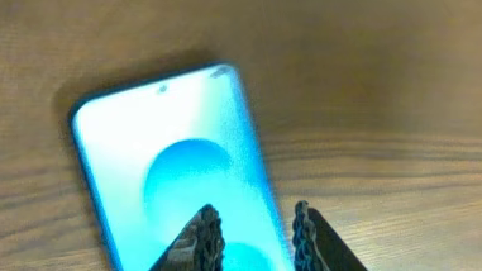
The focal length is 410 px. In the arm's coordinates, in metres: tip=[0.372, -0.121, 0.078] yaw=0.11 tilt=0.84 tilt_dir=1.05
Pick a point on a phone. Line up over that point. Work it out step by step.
Phone: at (163, 133)
Where the gripper would land: (148, 202)
Gap right in the image ≈ 0.004 m
Gap up in the image ≈ 0.027 m
Image right, in the arm's axes = (cos(yaw), sin(yaw)) = (cos(0.11), sin(0.11)) = (0.994, 0.110)
Image up, in the arm's axes = (-sin(yaw), cos(yaw)) = (-0.110, 0.994)
Move = gap right × image right + gap up × image up = 0.004 × (0.994, 0.110) + 0.027 × (-0.110, 0.994) = (0.001, 0.027) m
Target = tip + move = (0.372, -0.121) + (0.001, 0.027) = (0.373, -0.094) m
Distance to move = √(0.001² + 0.027²) = 0.027 m
Lined up before the move (within 0.02 m)? 0.027 ≥ 0.02, so no
